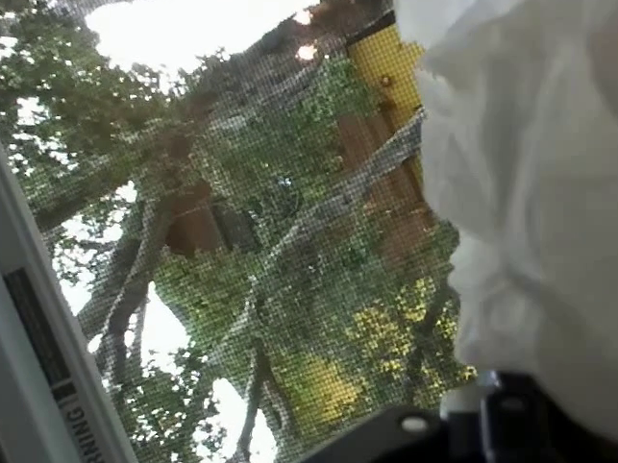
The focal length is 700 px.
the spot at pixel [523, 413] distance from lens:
4.4 in
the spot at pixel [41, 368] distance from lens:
10.1 in
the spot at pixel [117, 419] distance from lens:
10.1 in
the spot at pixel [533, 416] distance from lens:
4.3 in
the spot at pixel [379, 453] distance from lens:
4.1 in
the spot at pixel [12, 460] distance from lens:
9.4 in
